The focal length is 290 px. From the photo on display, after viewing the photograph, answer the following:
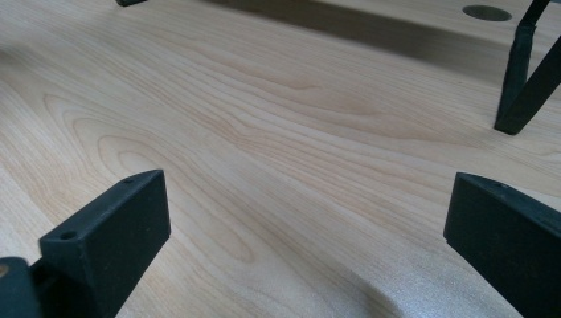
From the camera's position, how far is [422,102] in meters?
0.24

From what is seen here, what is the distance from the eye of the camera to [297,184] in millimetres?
179

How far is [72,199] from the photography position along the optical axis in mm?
167

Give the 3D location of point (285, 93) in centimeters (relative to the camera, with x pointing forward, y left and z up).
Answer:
(24.9, -0.4, 5.6)

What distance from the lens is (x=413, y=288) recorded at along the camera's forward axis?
0.446 ft

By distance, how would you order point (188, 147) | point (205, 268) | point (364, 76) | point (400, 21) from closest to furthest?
point (205, 268)
point (188, 147)
point (364, 76)
point (400, 21)

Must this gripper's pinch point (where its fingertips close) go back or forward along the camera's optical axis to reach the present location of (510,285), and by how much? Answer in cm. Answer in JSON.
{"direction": "back", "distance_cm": 4.0}

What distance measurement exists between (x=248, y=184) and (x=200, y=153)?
4.4 centimetres

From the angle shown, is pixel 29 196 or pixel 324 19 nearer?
pixel 29 196

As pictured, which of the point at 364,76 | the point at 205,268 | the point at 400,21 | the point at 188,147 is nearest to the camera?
the point at 205,268

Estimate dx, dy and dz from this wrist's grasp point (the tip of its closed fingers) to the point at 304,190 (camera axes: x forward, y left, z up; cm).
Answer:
(6.3, -0.6, -1.3)

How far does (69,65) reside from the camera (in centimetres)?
28.0

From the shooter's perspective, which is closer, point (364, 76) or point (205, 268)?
point (205, 268)

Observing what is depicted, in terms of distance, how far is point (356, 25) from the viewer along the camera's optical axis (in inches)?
14.42

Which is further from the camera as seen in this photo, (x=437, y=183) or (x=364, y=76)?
(x=364, y=76)

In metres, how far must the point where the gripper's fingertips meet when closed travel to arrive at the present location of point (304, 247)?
0.06

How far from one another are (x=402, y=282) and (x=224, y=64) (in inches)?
9.50

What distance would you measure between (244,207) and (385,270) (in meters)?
0.08

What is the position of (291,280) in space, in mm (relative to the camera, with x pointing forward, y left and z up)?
(138, -5, -58)

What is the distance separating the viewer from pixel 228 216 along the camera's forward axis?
16.2 cm

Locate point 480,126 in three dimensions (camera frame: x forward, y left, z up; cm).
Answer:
(21.8, -15.3, 2.5)

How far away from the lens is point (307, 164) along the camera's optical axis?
190 mm

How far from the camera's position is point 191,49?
0.31 metres

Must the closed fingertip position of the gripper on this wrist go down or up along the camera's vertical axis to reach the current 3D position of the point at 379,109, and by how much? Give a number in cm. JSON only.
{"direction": "up", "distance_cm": 4.7}

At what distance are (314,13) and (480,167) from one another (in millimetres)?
311

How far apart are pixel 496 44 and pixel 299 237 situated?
339 mm

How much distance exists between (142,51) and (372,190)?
27.6 centimetres
